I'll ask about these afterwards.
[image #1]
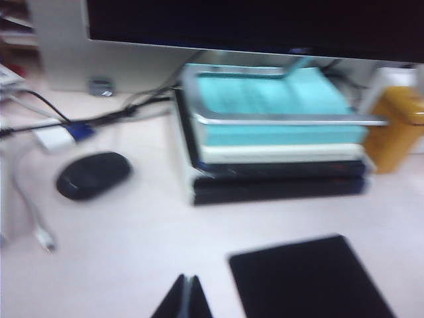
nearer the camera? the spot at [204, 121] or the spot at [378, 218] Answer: spot at [204, 121]
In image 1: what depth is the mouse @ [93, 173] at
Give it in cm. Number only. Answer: 39.2
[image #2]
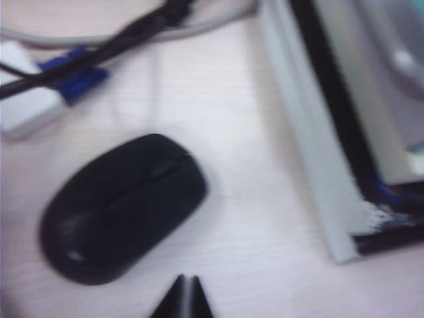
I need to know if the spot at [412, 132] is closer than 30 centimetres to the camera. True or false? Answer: True.
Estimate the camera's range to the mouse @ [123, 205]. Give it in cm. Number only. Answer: 15.9
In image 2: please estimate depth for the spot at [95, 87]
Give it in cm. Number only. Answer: 21.6
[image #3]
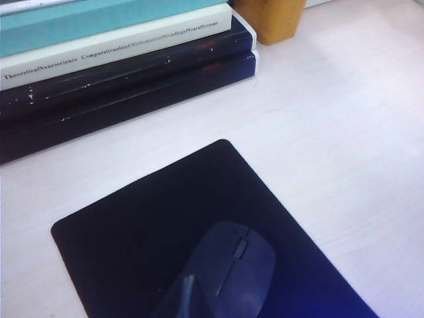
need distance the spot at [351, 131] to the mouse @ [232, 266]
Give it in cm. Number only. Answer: 21.3
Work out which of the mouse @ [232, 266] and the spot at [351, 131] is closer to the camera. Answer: mouse @ [232, 266]
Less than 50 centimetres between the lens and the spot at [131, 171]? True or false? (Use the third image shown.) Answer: True.
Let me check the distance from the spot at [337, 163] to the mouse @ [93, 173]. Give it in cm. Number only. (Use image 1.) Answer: 35.4
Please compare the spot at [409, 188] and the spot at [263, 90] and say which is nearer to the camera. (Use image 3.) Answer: spot at [409, 188]
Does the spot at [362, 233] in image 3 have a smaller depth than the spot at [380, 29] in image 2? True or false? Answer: False.
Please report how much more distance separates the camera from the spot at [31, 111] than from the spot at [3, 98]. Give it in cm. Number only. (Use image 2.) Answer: 4.4
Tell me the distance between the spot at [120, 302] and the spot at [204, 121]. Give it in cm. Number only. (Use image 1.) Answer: 23.3
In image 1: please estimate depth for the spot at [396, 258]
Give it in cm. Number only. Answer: 41.9
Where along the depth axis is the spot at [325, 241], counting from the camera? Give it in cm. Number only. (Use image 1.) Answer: 41.7
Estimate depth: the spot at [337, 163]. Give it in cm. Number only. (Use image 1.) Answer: 46.6
